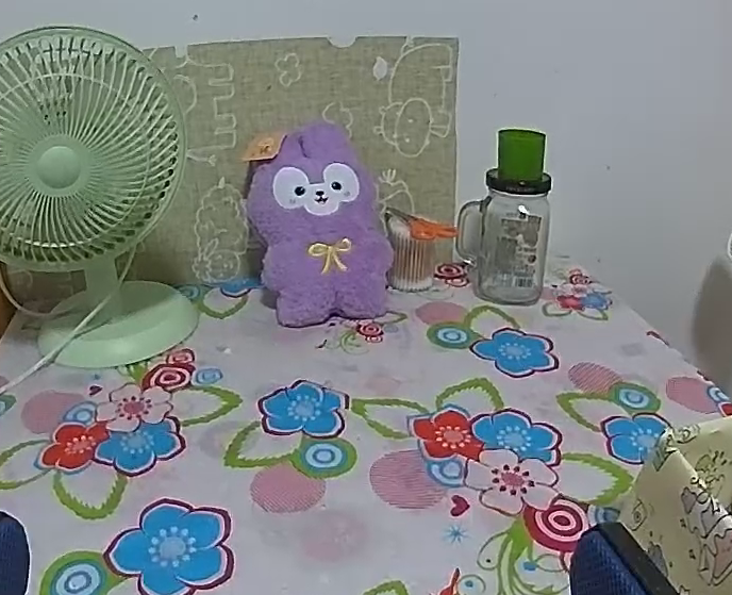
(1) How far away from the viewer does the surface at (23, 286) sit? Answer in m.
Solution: ~0.74 metres
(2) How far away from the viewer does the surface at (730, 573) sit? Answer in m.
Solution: ~0.26 metres
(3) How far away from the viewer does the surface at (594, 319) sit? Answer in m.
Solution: ~0.70 metres
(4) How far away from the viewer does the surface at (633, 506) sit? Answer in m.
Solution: ~0.36 metres
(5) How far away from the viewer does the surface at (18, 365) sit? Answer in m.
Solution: ~0.60 metres
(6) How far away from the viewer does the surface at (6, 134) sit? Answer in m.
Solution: ~0.46 metres
